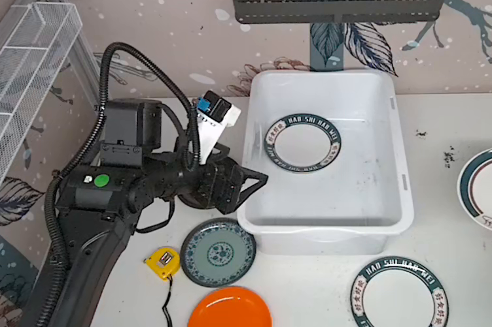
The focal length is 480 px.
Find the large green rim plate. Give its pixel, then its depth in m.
(400, 304), 0.895 m
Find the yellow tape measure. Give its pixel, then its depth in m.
(167, 261), 0.928 m
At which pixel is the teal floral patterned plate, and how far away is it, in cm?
(216, 253), 95.8 cm
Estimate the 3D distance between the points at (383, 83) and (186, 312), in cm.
63.5
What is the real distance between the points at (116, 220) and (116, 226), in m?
0.006
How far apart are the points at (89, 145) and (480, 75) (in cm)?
98.8
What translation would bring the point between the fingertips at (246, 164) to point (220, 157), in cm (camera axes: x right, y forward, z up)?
-4.4, 2.1, 1.0
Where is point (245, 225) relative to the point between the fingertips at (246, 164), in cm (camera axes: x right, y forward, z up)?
-1.7, 11.3, -11.4
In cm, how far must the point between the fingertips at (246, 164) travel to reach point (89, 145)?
24.4
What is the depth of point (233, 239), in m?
0.98
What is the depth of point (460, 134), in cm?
116.2
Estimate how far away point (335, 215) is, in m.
1.02
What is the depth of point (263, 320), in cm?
86.3
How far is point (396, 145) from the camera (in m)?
0.96
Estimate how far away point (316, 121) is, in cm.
115.9
